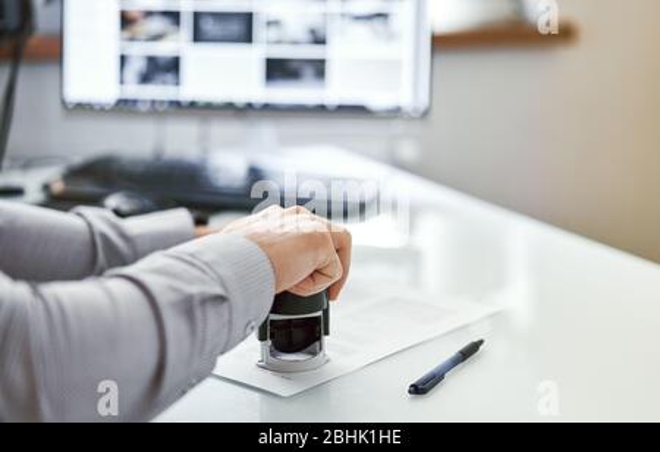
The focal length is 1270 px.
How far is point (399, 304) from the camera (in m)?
1.24
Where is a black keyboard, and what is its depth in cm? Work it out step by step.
Location: (170, 185)
Edge pixels: (47, 185), (367, 200)
Size in pixels = √((367 − 47)² + (200 − 185)²) = 320 px
Real size ≈ 43.6 cm
Depth = focal length × real size / size in pixels = 1270 × 43.6 / 320 = 173.0 cm
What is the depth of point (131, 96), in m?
1.74
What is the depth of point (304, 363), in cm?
105.3
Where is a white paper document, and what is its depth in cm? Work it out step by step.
Location: (358, 338)
Edge pixels: (220, 376), (496, 308)
Size in pixels = √((496 − 220)² + (376 − 308)²) = 284 px
Real size ≈ 25.7 cm
Depth = focal length × real size / size in pixels = 1270 × 25.7 / 284 = 114.9 cm
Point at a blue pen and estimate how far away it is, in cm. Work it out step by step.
Location: (445, 370)
Edge pixels: (411, 394), (483, 341)
Size in pixels = √((483 − 411)² + (394 − 341)²) = 89 px
Real size ≈ 7.2 cm
Depth = focal length × real size / size in pixels = 1270 × 7.2 / 89 = 102.7 cm
